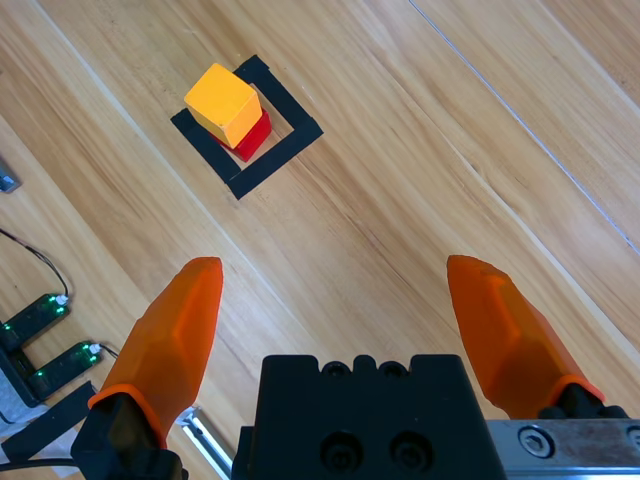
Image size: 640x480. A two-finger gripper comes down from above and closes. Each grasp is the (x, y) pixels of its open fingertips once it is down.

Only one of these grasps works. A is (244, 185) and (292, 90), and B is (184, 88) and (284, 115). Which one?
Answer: B

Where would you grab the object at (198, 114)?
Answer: [[184, 86], [274, 140]]

